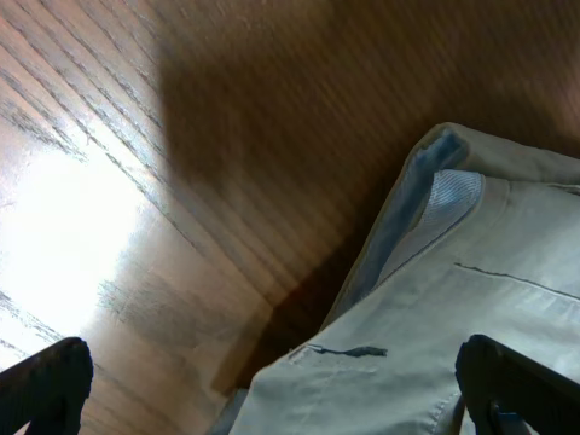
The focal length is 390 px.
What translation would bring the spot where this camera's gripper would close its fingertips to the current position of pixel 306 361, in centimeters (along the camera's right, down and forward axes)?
(1.2, 3.6, 9.6)

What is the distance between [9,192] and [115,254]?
0.143ft

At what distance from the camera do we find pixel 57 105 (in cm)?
13.1

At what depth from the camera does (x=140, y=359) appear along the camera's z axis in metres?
0.177

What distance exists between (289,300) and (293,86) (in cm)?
9.2

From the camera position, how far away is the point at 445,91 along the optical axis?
0.505 feet

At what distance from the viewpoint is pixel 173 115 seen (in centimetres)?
13.9

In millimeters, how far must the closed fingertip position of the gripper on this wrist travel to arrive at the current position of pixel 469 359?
46

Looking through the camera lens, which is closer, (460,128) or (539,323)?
(460,128)

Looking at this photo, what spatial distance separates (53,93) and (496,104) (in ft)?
0.544

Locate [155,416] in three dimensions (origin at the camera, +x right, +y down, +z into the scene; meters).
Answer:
(-0.067, 0.099, 0.191)

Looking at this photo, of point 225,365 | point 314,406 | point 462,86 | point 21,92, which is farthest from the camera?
point 314,406

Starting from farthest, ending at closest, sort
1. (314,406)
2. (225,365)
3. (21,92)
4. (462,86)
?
(314,406) → (225,365) → (462,86) → (21,92)

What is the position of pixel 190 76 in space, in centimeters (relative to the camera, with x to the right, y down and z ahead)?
(-3.5, -4.9, 13.5)

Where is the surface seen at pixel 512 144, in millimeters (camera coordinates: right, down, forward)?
(91, -30, 163)

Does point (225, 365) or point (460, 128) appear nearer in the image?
point (460, 128)

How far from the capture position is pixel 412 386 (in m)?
0.218

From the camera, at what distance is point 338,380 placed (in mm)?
204

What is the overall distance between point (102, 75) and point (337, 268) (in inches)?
4.72

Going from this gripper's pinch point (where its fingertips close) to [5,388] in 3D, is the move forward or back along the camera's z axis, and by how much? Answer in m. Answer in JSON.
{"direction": "back", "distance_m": 0.029}

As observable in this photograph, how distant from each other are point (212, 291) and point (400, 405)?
133 millimetres

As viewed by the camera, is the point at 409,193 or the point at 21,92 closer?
the point at 21,92

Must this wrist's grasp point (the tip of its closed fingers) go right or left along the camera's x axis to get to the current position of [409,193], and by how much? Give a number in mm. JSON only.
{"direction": "right", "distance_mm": 53}

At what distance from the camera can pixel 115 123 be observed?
0.449 ft

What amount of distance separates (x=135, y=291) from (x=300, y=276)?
0.071 m

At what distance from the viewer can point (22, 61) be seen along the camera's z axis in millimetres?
124

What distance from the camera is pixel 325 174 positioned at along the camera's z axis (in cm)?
15.8
